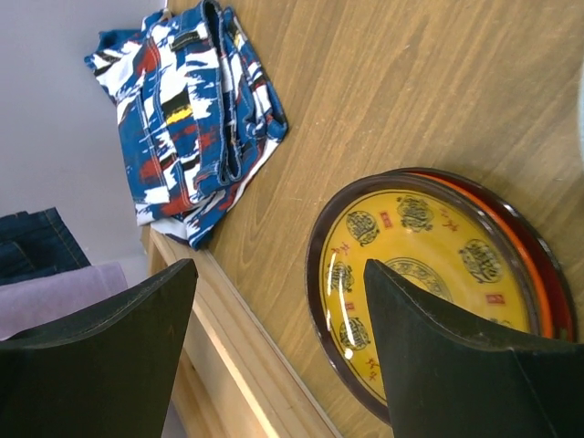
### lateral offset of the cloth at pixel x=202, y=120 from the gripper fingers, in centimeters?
8.8 cm left, more or less.

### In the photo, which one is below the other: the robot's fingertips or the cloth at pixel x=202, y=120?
In the photo, the robot's fingertips are below the cloth at pixel x=202, y=120.

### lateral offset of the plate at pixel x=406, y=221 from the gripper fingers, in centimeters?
7.1 cm right, more or less.

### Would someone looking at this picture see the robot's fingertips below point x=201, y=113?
Yes.

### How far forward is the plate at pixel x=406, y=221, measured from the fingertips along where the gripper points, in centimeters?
That'd be 5.1 cm.

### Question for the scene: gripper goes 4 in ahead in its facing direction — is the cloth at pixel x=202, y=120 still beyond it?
Yes

